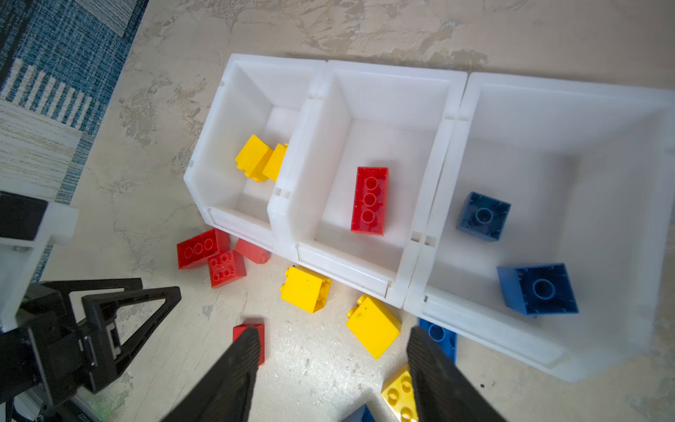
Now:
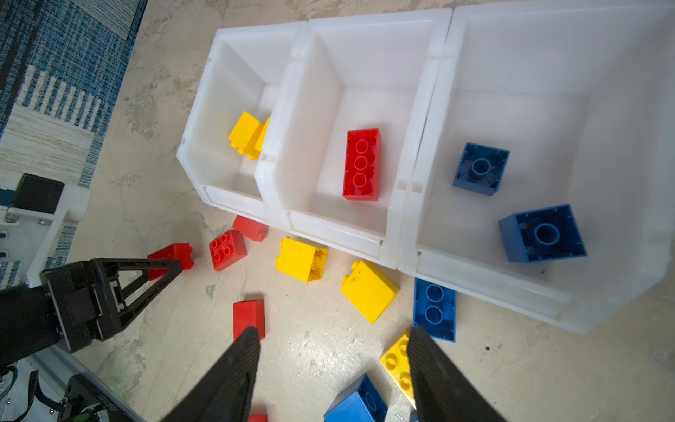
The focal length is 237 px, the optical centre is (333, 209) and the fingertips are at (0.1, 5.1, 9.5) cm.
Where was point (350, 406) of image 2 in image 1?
out of view
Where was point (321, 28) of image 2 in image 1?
[341, 70]
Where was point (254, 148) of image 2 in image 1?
[262, 173]
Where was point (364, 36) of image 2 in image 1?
[382, 84]
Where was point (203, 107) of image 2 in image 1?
[214, 130]
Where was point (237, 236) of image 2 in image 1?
[238, 257]
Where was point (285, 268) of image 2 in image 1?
[290, 298]
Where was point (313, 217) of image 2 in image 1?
[321, 251]
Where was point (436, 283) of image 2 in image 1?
[439, 324]
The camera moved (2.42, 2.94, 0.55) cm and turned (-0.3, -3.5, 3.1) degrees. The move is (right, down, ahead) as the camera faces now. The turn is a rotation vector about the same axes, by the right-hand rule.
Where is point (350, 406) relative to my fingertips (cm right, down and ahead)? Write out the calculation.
Match in image 1: out of view, so can't triangulate
Depth ≈ 19.6 cm
Right of the camera ≈ 1.4 cm
Down from the camera ≈ 15.2 cm
Offset = (right, down, depth) - fingertips = (1.4, 15.2, 19.6) - (0.1, 5.1, 9.5) = (1.3, 10.1, 10.1) cm
Is that point where the fingertips would close? no
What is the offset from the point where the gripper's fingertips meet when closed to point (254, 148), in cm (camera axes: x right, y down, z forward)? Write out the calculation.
Match in image 1: (262, 173)
Lens distortion: small, but non-square pixels can throw off triangulation
Depth ≈ 29.5 cm
Right of the camera ≈ -9.8 cm
Down from the camera ≈ -7.0 cm
Offset = (right, down, depth) - fingertips = (-9.8, -7.0, 29.5) - (0.1, 5.1, 9.5) = (-9.9, -12.1, 20.0) cm
Is that point where the fingertips would close? no
